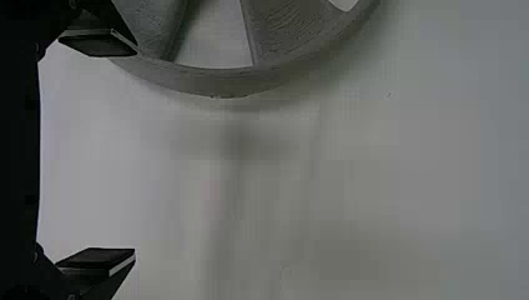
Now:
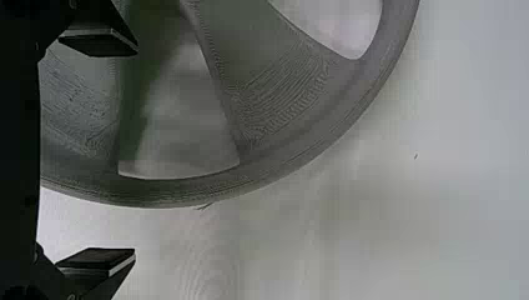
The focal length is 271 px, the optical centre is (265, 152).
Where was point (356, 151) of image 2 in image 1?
[343, 84]
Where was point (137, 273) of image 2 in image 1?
[163, 158]
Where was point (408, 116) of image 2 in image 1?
[385, 63]
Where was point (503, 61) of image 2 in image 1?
[461, 31]
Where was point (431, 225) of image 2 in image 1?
[397, 149]
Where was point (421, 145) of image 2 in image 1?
[393, 86]
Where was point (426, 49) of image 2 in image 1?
[403, 15]
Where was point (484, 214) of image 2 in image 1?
[440, 145]
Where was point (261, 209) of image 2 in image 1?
[265, 119]
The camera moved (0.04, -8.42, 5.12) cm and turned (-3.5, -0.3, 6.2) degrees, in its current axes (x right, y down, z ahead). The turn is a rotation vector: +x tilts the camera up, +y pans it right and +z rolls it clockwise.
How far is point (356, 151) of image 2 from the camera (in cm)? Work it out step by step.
Match in image 1: (343, 84)
Lens distortion: small
Without the rotation = (343, 84) rotated by (3.5, 0.3, -6.2) degrees = (337, 58)
Shift in y = 58 - 151 = -93 px
Pixels from centre = 58 - 152 = -94 px
Depth = (focal length * move down - pixels from centre * move ahead) / shift = (271 * (-8.42) - (-94) * 5.12) / (-93) = (-2281.82 - (-481.28)) / (-93) = -1800.54 / (-93) = 19.4 cm
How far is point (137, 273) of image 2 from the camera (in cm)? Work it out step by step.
Match in image 1: (163, 158)
Lens distortion: small
Without the rotation = (163, 158) rotated by (3.5, 0.3, -6.2) degrees = (165, 152)
Shift in y = 152 - 273 = -121 px
Pixels from centre = 152 - 152 = 0 px
Depth = (focal length * move down - pixels from centre * move ahead) / shift = (271 * (-8.42) - 0 * 5.12) / (-121) = (-2281.82 - 0) / (-121) = -2281.82 / (-121) = 18.9 cm
